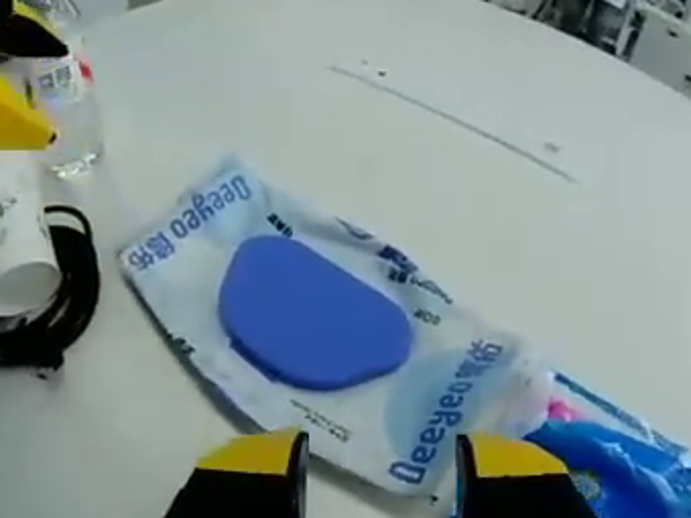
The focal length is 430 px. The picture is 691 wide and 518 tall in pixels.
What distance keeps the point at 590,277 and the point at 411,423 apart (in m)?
0.176

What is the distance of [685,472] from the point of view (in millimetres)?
154

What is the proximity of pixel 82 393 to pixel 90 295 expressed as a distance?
5.6cm

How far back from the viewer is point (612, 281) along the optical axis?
0.864ft

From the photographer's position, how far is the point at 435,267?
0.259 m

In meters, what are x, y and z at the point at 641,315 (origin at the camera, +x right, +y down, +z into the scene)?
(0.203, 0.041, 0.244)

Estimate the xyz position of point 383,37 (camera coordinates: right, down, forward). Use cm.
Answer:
(4.7, -30.1, 52.8)

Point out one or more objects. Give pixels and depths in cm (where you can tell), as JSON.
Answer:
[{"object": "upright water bottle", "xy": [57, 70]}, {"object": "blue packet", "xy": [622, 476], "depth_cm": 14.5}, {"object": "black cable coil", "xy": [55, 301]}, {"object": "worktop", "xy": [561, 240], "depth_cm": 28.7}]

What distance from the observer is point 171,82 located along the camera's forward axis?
0.399 m

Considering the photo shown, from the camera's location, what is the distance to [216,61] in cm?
43.9

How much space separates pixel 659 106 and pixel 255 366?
2.367 ft

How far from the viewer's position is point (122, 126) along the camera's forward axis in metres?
0.339

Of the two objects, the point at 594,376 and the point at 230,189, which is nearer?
the point at 594,376

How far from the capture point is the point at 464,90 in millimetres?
439

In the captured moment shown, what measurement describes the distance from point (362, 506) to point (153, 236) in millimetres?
183

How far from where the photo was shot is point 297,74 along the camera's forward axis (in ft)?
1.395

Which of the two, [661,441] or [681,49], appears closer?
[661,441]

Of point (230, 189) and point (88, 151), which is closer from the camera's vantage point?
point (230, 189)
